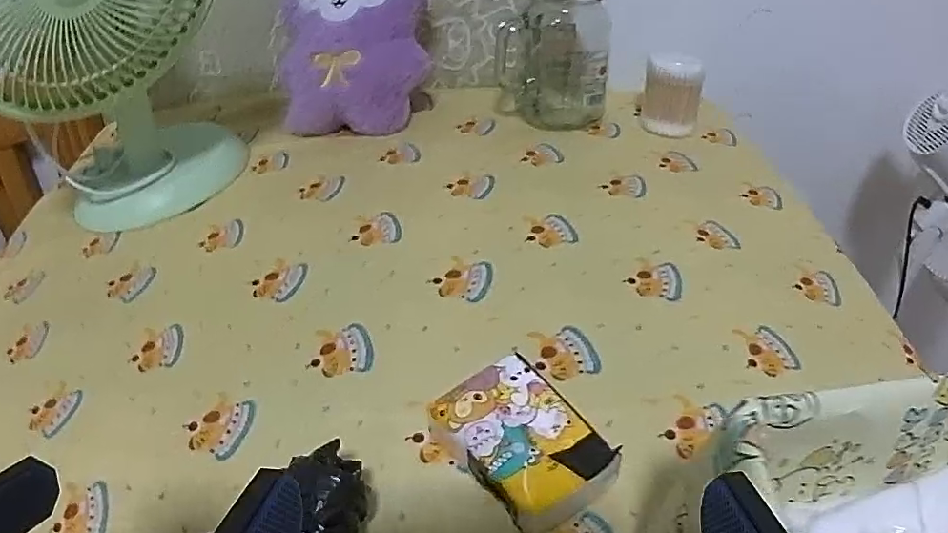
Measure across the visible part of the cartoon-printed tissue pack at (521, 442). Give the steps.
Physical size: about 5.1 cm
Edge pixels: (480, 481), (566, 401)
Size in the image = sqrt((566 - 480)^2 + (481 - 401)^2) = 117 px
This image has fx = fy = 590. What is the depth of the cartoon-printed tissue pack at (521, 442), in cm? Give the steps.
Depth = focal length * physical size / size in the image = 590 * 5.1 / 117 = 25.7 cm
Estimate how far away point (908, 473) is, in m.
0.181
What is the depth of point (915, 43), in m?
0.558
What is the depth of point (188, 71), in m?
0.555
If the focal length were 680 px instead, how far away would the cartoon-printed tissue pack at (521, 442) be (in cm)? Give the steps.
Depth = focal length * physical size / size in the image = 680 * 5.1 / 117 = 29.6 cm
